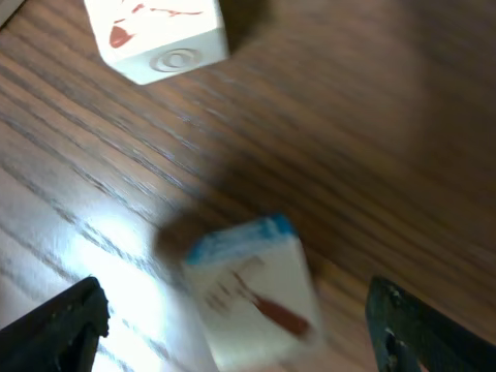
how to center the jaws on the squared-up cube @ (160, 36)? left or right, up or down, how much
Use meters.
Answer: left: 0.016 m, then up: 0.070 m
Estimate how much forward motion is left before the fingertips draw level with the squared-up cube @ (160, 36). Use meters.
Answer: roughly 0.016 m
